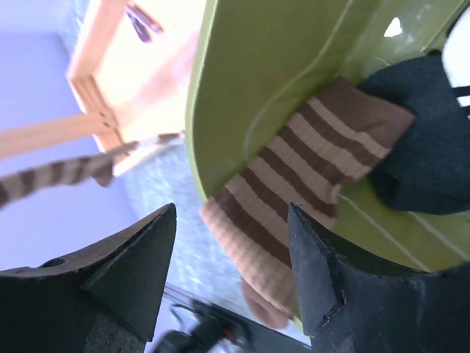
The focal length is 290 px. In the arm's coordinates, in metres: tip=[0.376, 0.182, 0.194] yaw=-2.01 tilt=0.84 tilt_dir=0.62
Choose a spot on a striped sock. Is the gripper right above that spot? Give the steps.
Striped sock: at (341, 132)
Where the gripper would land: (326, 155)
Gap right in the picture ≈ 0.000 m
Gap up in the picture ≈ 0.013 m
Picture right, in the arm's axes = (cos(yaw), sin(yaw)) = (cos(-2.01), sin(-2.01)) = (-0.425, -0.905)
Picture up, in the arm's axes = (-sin(yaw), cos(yaw)) = (0.905, -0.425)
Move = gap right × picture right + gap up × picture up = 0.000 × (-0.425, -0.905) + 0.013 × (0.905, -0.425) = (0.012, -0.006) m
Goal = tip + move = (0.376, 0.182) + (0.012, -0.006) = (0.388, 0.176) m
Length of the move = √(0.012² + (-0.006)²) = 0.013 m
Lined up (within 0.02 m)? 0.013 < 0.02, so yes
